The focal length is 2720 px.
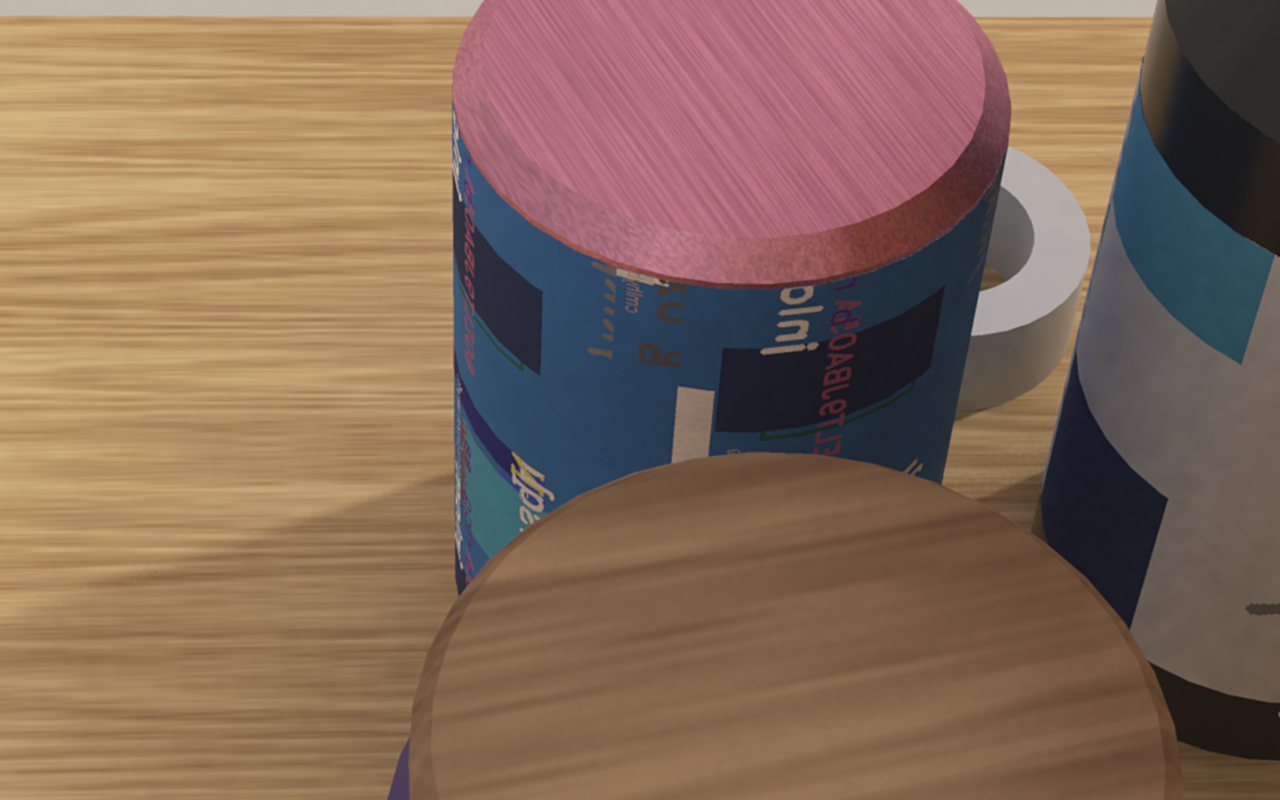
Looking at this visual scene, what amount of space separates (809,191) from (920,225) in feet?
0.048

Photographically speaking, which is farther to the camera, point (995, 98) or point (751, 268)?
point (995, 98)

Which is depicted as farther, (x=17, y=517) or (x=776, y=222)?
(x=17, y=517)

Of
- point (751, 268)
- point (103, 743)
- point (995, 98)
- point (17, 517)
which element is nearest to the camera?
point (751, 268)

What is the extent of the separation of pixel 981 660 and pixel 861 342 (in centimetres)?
9.9

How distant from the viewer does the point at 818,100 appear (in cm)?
35.2

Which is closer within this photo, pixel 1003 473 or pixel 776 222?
pixel 776 222

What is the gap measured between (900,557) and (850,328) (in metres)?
0.086

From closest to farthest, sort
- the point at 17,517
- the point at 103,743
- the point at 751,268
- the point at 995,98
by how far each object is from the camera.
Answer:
1. the point at 751,268
2. the point at 995,98
3. the point at 103,743
4. the point at 17,517

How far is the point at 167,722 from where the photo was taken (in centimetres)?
41.5

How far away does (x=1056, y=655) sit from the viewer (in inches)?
10.04

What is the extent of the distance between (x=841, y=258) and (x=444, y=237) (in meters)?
0.164

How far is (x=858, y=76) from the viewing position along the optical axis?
355 mm

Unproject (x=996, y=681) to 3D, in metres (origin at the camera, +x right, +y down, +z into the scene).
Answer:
(0.033, 0.026, 0.253)

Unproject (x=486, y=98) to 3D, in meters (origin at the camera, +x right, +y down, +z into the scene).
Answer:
(-0.020, -0.039, 0.350)

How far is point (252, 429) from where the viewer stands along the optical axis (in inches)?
17.94

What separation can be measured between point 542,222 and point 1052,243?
0.152m

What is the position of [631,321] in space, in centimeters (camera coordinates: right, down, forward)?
(-0.1, -1.0, 34.3)

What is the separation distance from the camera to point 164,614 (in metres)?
0.429

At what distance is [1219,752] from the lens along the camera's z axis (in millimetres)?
420

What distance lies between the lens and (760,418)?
353mm

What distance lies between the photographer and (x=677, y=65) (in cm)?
35.5
